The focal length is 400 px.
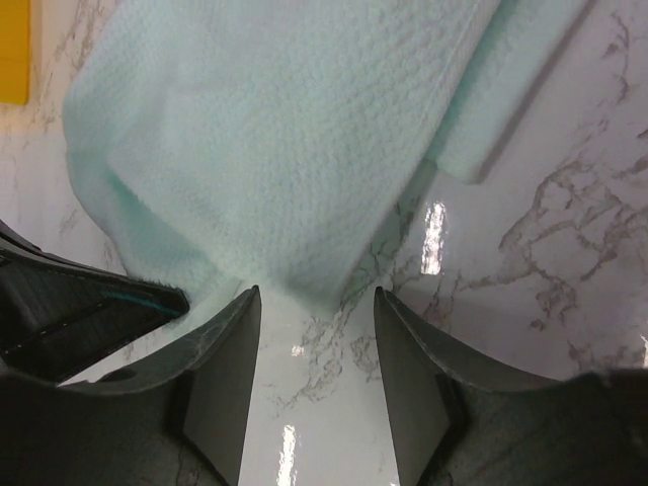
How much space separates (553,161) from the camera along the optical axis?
118 mm

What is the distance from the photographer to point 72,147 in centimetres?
24.6

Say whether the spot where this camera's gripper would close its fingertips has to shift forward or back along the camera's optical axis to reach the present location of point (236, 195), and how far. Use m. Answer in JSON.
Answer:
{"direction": "forward", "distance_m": 0.028}

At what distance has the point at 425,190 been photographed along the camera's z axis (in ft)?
0.465

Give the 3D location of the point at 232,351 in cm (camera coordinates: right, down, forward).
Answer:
(-2.3, 2.7, 10.1)

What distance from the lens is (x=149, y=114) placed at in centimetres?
21.8

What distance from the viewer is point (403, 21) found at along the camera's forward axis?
133 mm

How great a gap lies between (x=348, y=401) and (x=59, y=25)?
0.363 metres

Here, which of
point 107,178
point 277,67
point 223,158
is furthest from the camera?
point 107,178

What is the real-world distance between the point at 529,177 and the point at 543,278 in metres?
0.032

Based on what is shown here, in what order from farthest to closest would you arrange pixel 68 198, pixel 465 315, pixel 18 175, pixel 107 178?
pixel 18 175 > pixel 68 198 > pixel 107 178 > pixel 465 315

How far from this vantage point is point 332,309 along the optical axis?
0.536ft

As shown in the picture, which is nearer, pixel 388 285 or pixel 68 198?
pixel 388 285

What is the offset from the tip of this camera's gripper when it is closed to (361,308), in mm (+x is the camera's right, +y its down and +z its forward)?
(18, 5, 10)

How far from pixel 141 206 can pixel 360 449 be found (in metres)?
0.173

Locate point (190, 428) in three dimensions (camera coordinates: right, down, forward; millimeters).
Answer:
(-23, 33, 70)

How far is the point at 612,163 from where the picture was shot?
110 millimetres

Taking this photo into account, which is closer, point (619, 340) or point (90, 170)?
point (619, 340)

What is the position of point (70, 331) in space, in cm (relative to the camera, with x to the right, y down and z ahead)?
(-12.4, 4.3, 19.3)

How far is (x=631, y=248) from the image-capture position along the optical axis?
10.8 centimetres

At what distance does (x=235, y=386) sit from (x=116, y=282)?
127mm

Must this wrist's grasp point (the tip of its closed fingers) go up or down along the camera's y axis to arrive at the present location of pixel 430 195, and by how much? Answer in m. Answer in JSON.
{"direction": "up", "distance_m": 0.038}

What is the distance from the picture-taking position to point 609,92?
109mm

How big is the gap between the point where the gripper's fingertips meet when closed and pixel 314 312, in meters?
0.024

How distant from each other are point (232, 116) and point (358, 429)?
14.7 centimetres

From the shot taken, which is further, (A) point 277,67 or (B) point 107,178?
(B) point 107,178

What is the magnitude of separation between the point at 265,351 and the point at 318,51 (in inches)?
5.32
